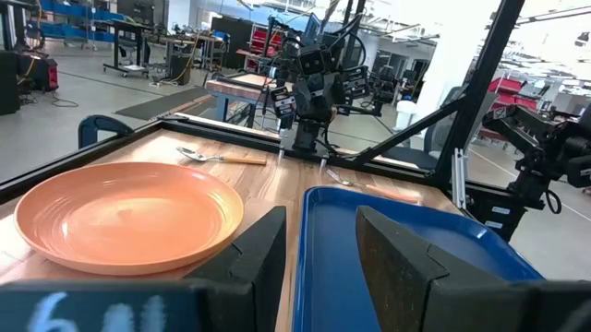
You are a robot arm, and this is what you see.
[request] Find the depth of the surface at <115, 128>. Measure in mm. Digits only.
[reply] 606
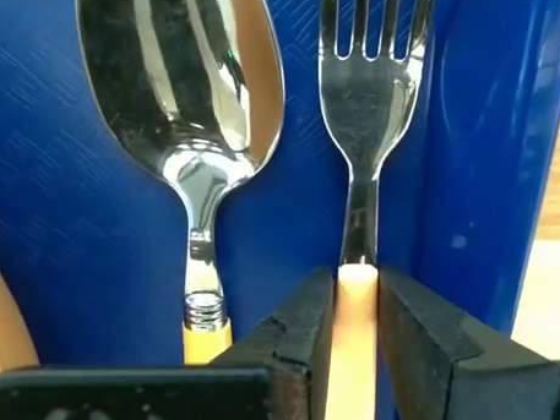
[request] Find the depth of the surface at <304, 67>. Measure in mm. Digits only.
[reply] 93
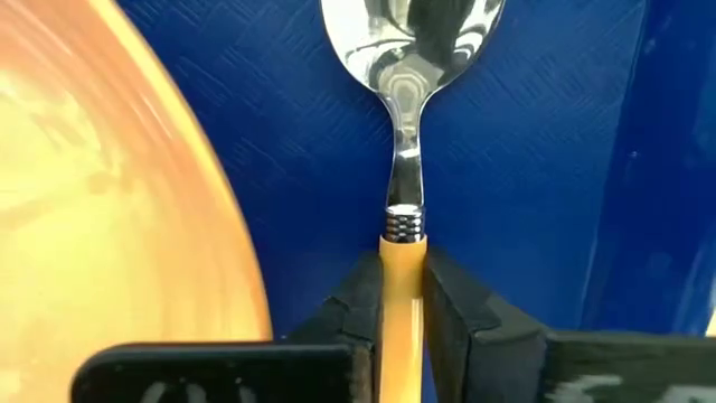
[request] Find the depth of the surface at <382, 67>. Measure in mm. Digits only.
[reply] 85
